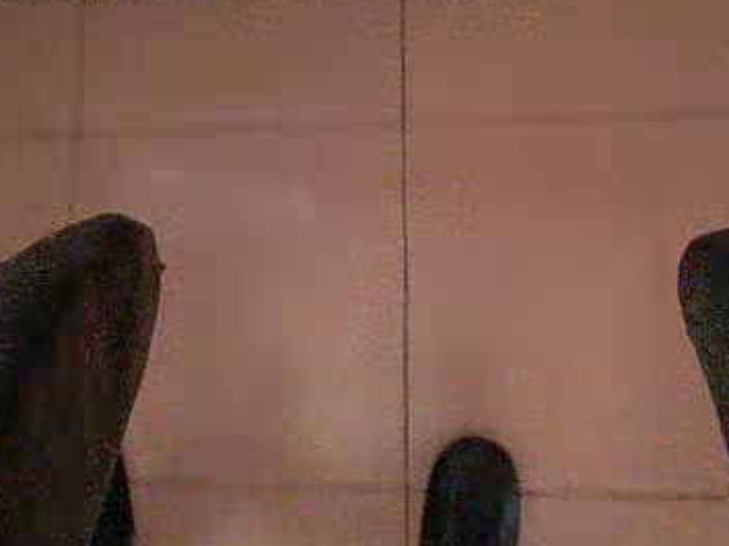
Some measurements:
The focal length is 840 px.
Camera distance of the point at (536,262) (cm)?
65.2 centimetres from the camera.
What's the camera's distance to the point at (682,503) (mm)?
Around 625 millimetres.
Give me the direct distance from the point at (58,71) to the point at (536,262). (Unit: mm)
446 millimetres
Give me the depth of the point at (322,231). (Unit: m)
Its depth is about 0.674 metres.
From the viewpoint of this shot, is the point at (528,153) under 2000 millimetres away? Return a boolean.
True
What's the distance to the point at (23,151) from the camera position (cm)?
It's about 71.3 centimetres away.
